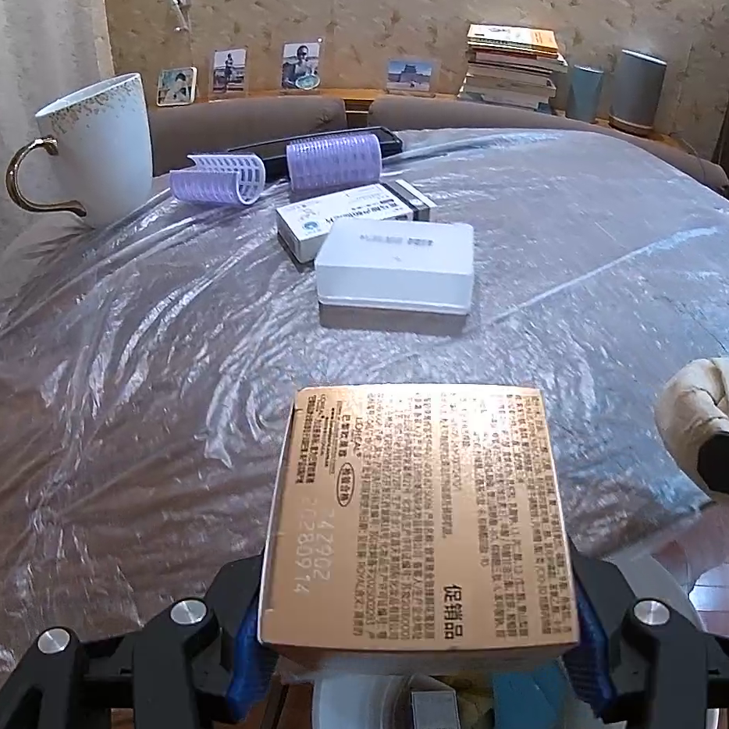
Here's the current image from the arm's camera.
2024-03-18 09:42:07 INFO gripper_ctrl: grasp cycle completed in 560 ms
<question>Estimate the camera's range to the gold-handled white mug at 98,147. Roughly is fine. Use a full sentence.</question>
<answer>The estimated depth of the gold-handled white mug at 98,147 from the camera is 10 inches.</answer>
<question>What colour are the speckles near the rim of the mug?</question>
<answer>Gold</answer>
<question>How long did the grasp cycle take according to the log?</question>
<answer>The grasp cycle took 560 ms.</answer>
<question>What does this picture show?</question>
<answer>A gripper holds a gold printed box in front of a plastic-covered table with a mug, purple hair rollers and small boxes on it.</answer>
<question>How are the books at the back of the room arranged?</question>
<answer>Stacked in a pile</answer>
